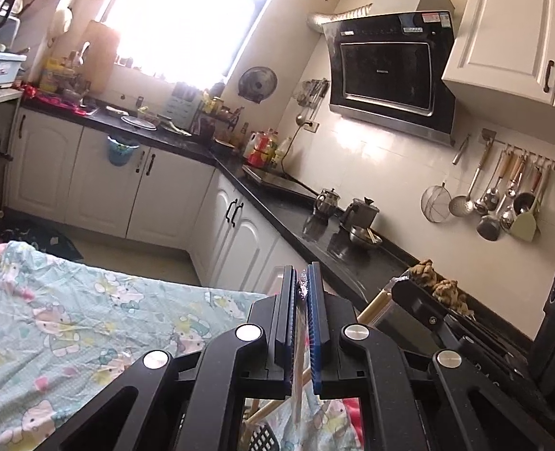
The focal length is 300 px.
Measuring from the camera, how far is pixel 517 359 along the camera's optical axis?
126 mm

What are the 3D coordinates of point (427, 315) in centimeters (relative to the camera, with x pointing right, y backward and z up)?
(9.9, -17.3, -6.1)

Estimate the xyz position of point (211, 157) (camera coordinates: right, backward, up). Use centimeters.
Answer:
(-39.2, -167.8, 39.3)

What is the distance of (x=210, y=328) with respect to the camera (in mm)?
630

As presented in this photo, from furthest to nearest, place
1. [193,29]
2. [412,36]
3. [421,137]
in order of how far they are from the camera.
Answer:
[193,29] > [421,137] > [412,36]

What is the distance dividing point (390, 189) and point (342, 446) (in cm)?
117.7

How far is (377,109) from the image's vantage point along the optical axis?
138.2cm

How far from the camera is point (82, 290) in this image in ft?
1.724

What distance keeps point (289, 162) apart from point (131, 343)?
1.768 metres

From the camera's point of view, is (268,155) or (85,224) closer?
(85,224)

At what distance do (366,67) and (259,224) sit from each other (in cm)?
98.6

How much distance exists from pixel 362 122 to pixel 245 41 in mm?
1166

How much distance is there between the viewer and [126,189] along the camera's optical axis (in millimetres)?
1508

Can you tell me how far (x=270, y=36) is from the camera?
6.444 feet

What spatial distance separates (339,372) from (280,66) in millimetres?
2403

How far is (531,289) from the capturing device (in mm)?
748

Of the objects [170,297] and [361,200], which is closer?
[170,297]

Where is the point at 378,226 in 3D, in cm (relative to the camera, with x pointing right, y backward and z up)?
(48.8, -138.2, -0.7)

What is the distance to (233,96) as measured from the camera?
6.747 feet

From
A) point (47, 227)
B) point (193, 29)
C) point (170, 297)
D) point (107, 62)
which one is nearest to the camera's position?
point (170, 297)

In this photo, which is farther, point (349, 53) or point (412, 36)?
point (349, 53)

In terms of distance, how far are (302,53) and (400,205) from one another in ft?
5.238

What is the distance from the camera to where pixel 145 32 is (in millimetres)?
1629
